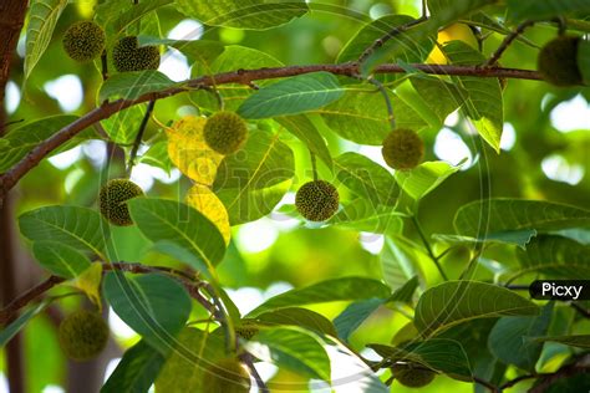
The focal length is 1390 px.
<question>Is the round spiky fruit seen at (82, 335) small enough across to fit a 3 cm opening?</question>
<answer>no</answer>
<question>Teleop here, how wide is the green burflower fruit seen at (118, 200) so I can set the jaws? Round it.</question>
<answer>approximately 4 cm</answer>
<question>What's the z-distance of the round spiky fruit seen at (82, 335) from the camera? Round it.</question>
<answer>approximately 110 cm</answer>
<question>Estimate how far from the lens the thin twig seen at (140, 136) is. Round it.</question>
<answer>approximately 119 cm</answer>
